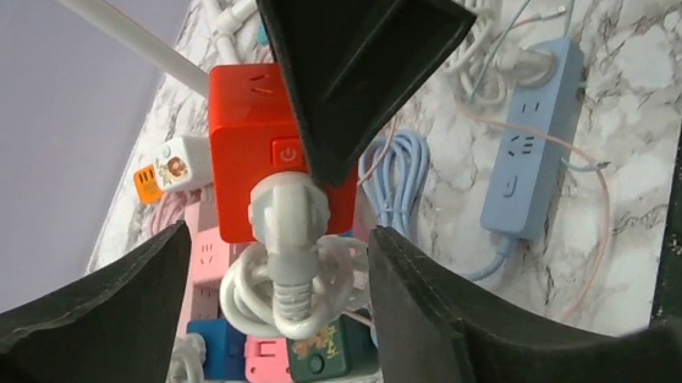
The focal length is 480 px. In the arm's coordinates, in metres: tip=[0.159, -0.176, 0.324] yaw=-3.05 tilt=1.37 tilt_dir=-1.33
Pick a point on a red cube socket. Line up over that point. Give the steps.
Red cube socket: at (254, 136)
Going straight down, the gripper lands at: (518, 339)
Offset right in the image: about -0.017 m
Offset up in the image: about 0.045 m
Image right, in the arm's axes = (cos(yaw), sin(yaw)) = (cos(-3.05), sin(-3.05)) = (-0.996, -0.091)
Image up, in the arm's axes = (-sin(yaw), cos(yaw)) = (0.091, -0.996)
Move = offset right * image right + offset up * image up = -0.017 * (-0.996, -0.091) + 0.045 * (0.091, -0.996) = (0.021, -0.043) m
New position = tip + move = (0.159, -0.176) + (0.021, -0.043) = (0.180, -0.219) m
Distance to move = sqrt(0.021^2 + (-0.043)^2) = 0.048 m
Lined up already (within 0.02 m)? 0.048 >= 0.02, so no
